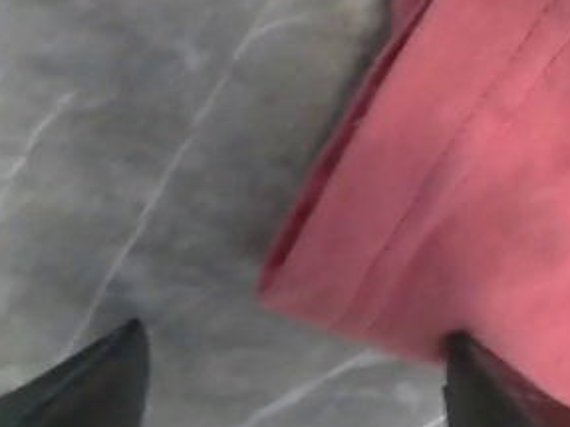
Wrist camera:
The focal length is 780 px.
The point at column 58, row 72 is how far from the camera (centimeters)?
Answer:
12.9 cm
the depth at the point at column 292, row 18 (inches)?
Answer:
5.2 in
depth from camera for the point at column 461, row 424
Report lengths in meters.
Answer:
0.126 m
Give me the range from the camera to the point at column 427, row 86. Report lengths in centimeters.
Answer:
13.6 cm
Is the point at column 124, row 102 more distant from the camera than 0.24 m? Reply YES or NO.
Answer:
NO
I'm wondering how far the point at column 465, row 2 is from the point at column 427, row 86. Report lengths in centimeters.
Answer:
1.5 cm
